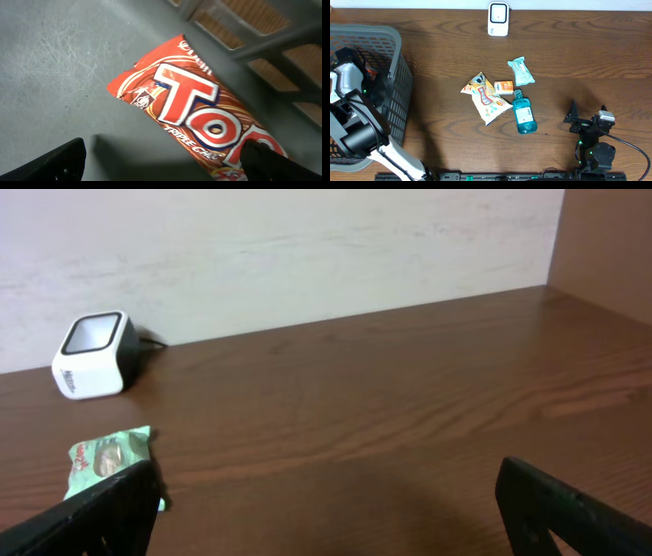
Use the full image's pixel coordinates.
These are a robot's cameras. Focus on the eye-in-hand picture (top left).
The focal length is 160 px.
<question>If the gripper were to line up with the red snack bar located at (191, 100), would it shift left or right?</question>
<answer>right</answer>
